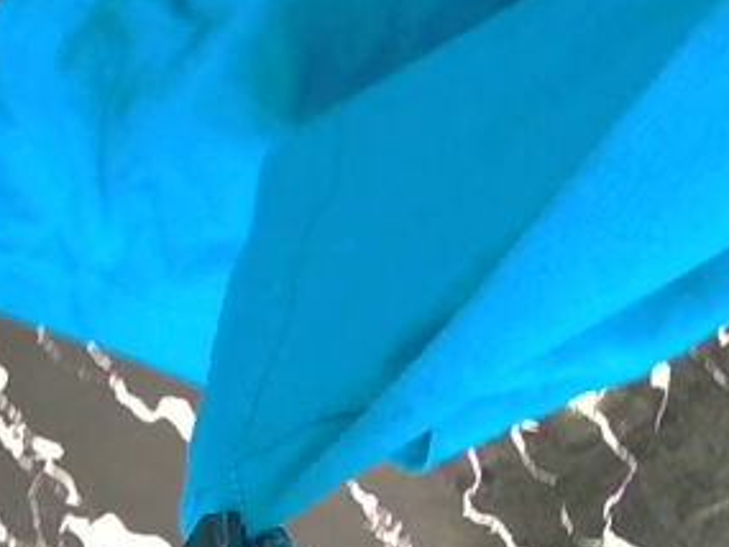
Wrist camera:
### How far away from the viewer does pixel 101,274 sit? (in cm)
26.6 cm

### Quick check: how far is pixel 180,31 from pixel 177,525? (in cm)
15.4 cm

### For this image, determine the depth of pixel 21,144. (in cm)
25.3 cm

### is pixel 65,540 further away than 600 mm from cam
no

